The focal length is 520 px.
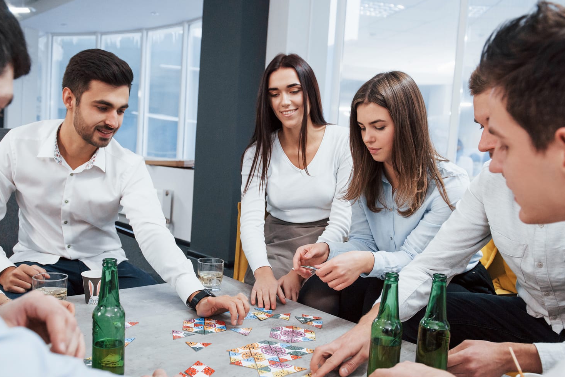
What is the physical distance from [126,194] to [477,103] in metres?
1.53

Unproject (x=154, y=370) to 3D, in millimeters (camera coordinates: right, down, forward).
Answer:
(-280, 398, 1117)

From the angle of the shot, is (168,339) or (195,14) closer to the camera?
(168,339)

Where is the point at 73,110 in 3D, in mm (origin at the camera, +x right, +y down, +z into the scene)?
(-951, -355, 2351)

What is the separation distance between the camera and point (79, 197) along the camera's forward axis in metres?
2.37

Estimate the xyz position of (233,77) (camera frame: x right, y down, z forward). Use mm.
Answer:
(-412, -935, 4424)

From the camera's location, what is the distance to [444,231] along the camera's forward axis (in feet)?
5.79

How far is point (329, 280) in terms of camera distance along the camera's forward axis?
184 cm

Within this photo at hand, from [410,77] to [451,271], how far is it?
0.89m

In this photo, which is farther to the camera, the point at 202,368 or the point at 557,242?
the point at 557,242

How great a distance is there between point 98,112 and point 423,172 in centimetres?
144

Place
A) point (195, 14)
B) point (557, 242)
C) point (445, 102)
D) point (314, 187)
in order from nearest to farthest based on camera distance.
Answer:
1. point (557, 242)
2. point (314, 187)
3. point (445, 102)
4. point (195, 14)

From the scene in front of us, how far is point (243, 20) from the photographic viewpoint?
4366 mm

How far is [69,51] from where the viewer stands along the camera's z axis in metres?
11.0

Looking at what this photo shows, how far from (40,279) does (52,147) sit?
106 centimetres

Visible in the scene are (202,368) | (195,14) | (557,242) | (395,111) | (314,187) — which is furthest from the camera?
(195,14)

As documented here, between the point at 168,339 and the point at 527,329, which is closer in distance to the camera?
the point at 168,339

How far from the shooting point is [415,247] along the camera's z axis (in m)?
2.21

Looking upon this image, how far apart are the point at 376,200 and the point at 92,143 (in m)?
1.30

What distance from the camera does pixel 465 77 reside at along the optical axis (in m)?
3.98

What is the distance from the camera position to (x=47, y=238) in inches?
94.5

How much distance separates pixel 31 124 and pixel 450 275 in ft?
6.52

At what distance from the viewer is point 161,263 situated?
1.89m
